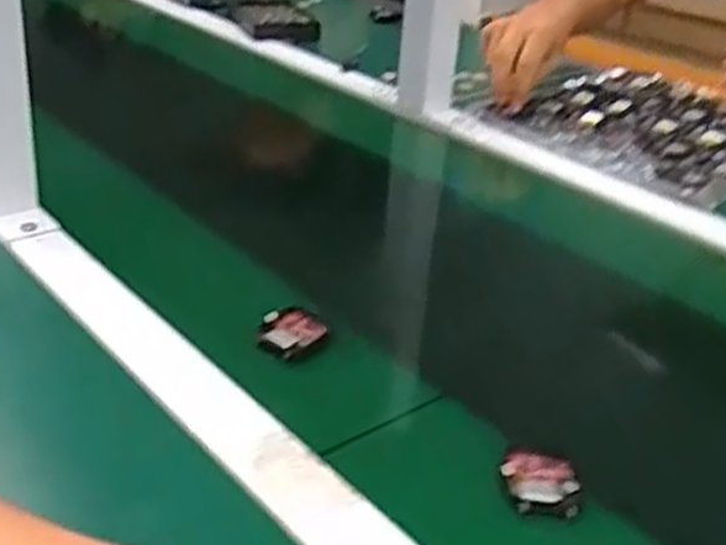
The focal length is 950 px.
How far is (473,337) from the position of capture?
1141mm

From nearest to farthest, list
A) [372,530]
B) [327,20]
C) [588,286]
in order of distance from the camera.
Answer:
1. [372,530]
2. [588,286]
3. [327,20]

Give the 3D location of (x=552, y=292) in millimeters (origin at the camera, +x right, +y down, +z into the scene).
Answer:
(215, 22, 1108)

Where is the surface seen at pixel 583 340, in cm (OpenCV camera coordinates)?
(25.8, 8.0, 115.2)

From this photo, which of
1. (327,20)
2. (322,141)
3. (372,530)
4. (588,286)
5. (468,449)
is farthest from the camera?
(322,141)

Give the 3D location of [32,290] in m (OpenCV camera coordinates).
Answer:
(-0.212, 0.012, 0.594)

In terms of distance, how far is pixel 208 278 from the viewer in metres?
0.904

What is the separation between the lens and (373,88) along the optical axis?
3.384ft

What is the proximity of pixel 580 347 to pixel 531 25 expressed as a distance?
1.335ft

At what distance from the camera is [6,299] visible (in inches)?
23.29

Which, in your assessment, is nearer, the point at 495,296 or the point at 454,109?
the point at 454,109

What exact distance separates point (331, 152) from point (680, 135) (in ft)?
3.509

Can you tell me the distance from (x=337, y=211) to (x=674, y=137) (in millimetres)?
1145

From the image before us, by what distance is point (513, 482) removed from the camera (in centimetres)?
48.2

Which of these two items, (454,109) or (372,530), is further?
(454,109)

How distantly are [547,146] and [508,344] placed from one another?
332mm

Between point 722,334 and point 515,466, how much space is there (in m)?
0.706

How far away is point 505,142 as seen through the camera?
2.985ft

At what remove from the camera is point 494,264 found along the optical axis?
107.1 cm

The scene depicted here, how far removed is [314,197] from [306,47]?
843 millimetres

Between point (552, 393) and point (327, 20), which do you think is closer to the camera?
point (552, 393)

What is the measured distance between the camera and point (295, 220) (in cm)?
206.2

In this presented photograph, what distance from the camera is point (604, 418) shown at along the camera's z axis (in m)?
1.206
